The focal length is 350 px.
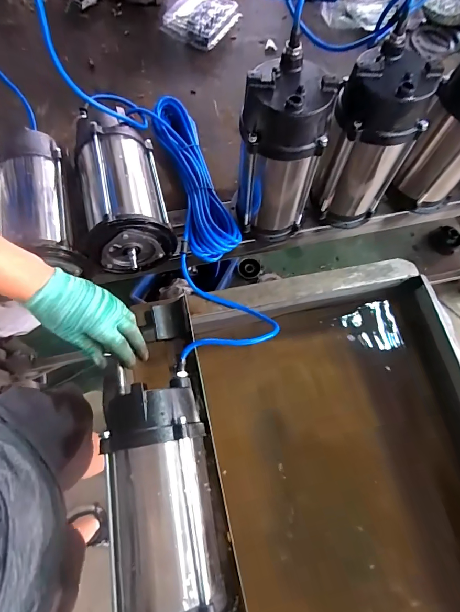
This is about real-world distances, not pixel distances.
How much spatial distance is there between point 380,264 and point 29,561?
65.0 cm

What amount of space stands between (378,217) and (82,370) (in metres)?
1.124

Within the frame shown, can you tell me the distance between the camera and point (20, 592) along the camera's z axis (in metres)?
0.336

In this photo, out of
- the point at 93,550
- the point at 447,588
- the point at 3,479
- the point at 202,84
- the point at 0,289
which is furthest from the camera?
the point at 93,550

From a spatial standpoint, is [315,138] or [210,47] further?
[210,47]

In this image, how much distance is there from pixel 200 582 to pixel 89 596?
3.205ft

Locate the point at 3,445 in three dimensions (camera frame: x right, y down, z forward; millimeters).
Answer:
(-246, 152, 376)

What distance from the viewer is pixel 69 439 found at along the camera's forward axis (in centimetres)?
55.0

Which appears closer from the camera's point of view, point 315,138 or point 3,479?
point 3,479

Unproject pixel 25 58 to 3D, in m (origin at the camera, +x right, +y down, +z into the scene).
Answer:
(-0.476, -0.579, 0.808)

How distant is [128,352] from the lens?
47.8 cm

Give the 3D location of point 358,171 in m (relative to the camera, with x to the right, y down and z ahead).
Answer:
(0.221, -0.232, 0.597)

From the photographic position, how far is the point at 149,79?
79.1 centimetres

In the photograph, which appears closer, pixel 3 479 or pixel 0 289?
pixel 3 479

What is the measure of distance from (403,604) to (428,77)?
0.826 m

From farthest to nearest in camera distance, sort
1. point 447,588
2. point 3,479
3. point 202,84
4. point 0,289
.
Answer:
1. point 202,84
2. point 447,588
3. point 0,289
4. point 3,479

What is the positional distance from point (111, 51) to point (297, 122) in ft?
2.095

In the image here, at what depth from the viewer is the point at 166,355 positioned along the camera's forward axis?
71.3 centimetres

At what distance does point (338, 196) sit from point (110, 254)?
16.12 inches

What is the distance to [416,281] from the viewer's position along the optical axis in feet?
2.095

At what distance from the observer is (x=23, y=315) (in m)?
1.089

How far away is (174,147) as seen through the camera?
66.9cm

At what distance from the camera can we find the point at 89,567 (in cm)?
106.1
